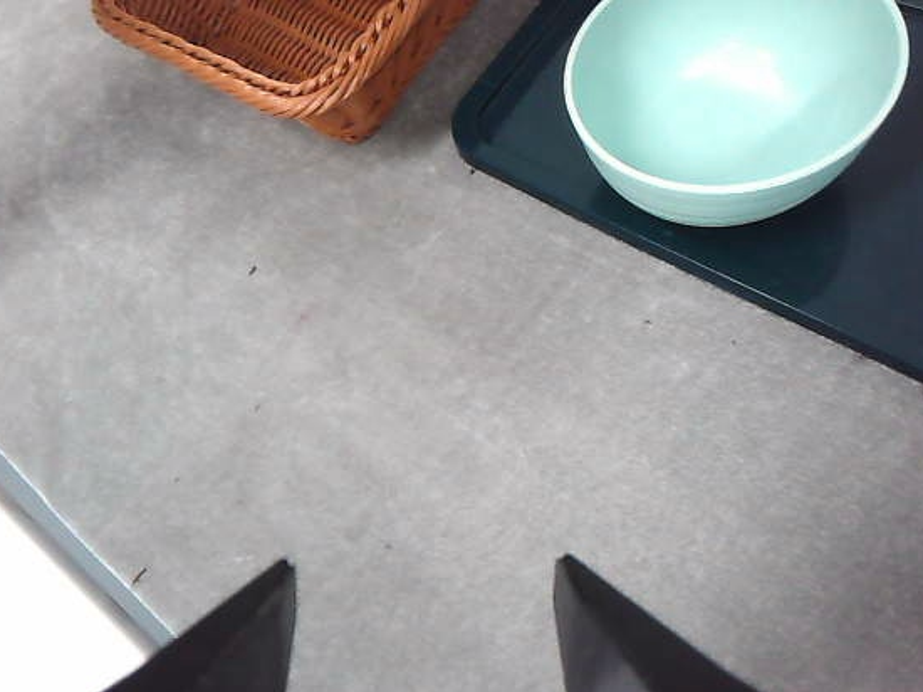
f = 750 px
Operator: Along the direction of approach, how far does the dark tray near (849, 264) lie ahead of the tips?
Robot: around 20 cm
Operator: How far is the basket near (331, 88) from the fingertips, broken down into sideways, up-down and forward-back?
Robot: left: 4 cm; up: 8 cm; forward: 26 cm
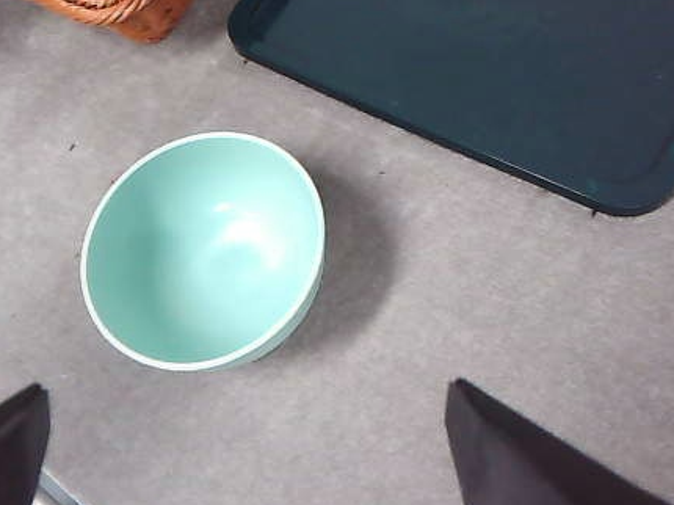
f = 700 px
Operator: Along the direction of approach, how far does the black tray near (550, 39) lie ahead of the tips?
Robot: around 28 cm
